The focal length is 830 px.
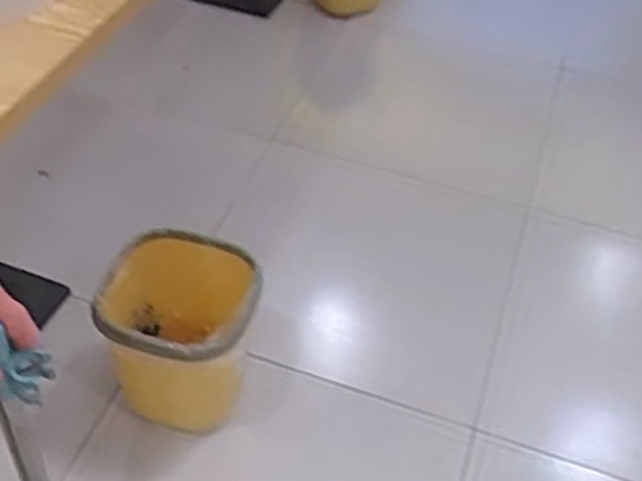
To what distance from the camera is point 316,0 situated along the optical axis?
7.909 feet

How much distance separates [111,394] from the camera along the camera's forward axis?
1.385m

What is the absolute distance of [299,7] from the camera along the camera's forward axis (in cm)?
225.5

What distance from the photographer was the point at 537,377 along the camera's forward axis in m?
2.095

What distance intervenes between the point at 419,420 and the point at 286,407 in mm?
226

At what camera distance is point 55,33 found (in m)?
0.912

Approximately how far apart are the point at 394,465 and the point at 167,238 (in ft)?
1.727

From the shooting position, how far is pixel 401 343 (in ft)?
7.004

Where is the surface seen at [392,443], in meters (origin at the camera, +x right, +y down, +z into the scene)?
(0.118, 0.339, 1.391)

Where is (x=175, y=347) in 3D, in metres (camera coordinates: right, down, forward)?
(-0.206, 0.152, 1.165)

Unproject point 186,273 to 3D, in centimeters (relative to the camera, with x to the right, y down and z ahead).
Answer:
(-22.5, 5.6, 137.8)

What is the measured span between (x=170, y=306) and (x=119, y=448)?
256 millimetres

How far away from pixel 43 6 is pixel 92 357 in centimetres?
65.9

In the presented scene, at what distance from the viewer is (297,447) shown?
4.541 feet

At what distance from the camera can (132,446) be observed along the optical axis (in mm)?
1349

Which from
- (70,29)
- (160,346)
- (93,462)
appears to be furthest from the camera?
(93,462)

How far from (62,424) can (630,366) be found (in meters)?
1.336

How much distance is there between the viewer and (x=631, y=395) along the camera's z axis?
2038 mm

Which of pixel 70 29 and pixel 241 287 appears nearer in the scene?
pixel 70 29

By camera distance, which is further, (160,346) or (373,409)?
(373,409)

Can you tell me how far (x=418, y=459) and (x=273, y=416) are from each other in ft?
0.820

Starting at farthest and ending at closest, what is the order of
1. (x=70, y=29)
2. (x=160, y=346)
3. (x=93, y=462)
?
(x=93, y=462) → (x=160, y=346) → (x=70, y=29)
